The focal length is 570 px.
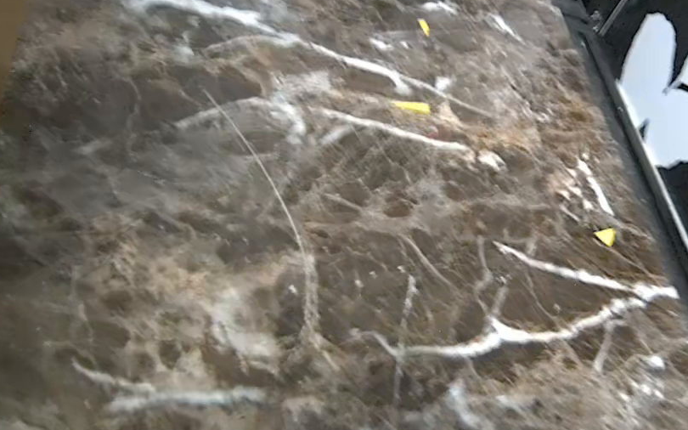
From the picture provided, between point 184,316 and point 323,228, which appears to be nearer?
point 184,316

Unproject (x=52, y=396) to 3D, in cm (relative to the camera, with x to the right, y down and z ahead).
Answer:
(-8.9, 5.4, 20.3)

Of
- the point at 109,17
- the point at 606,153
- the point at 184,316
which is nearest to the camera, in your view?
the point at 184,316

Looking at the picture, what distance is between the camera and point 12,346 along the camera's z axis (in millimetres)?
209

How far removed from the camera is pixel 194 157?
0.269 m

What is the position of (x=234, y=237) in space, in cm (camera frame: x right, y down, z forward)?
(-4.2, 0.9, 25.0)

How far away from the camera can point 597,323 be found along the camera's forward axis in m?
0.269

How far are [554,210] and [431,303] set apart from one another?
0.340 feet

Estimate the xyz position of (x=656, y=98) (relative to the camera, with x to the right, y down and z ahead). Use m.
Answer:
(0.259, -0.091, 0.433)

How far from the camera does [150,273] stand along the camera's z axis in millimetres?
234

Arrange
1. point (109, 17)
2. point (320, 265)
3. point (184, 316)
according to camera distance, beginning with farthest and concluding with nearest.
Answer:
point (109, 17) > point (320, 265) > point (184, 316)

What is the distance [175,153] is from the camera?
0.877ft

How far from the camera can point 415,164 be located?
0.987 ft

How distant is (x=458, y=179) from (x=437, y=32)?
0.117 m

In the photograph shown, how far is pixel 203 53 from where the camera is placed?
1.004ft

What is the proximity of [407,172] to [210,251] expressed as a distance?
4.13 inches

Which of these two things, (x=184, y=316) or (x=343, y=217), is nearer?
(x=184, y=316)

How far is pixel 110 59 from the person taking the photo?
28.8 centimetres

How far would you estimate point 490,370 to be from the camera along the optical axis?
24.1 cm

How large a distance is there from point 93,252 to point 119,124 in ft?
0.197

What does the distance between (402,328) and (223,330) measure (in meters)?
0.071

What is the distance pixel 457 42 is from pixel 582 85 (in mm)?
97

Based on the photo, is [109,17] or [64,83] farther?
[109,17]
